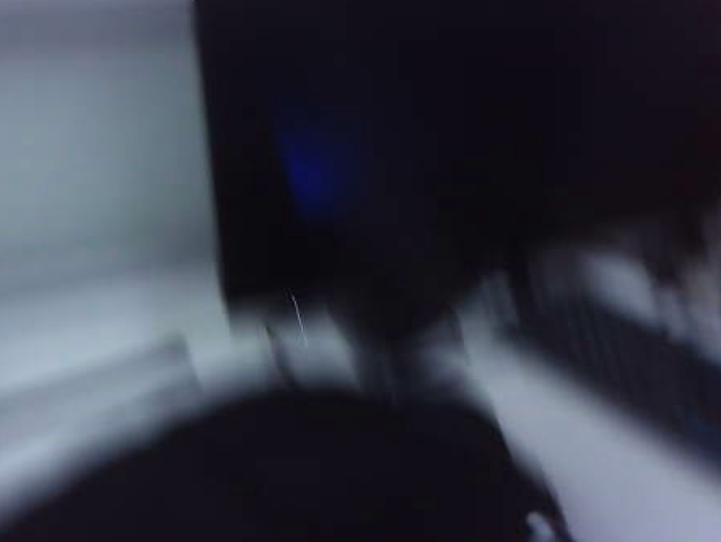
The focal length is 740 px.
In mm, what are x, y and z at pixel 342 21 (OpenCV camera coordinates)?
(-13, -182, 535)

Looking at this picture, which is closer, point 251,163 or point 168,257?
point 251,163

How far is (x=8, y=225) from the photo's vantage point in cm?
63.1

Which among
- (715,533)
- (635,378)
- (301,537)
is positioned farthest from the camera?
(635,378)

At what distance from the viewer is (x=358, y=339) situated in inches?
28.52

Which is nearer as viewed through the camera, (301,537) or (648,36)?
(301,537)

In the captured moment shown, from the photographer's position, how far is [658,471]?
0.608 meters

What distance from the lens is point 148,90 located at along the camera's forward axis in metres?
0.616

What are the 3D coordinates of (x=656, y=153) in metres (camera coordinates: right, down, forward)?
(0.281, -0.112, 0.720)

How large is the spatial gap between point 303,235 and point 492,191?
0.179 metres

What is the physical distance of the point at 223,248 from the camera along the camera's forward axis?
600 mm

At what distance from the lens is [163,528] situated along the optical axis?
1.448ft

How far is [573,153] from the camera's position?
2.235ft

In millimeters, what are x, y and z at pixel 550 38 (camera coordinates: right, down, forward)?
(155, -190, 607)

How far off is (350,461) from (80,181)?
34.4 centimetres

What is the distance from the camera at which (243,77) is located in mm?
530

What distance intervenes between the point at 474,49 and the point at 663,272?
0.440 metres

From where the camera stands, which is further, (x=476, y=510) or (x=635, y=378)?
(x=635, y=378)

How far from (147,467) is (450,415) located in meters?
0.220

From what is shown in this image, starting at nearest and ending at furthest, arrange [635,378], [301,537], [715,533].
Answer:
[301,537] → [715,533] → [635,378]

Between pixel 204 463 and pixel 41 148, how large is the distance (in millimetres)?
309

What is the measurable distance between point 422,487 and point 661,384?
286mm

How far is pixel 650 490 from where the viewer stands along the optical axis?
1.941 ft
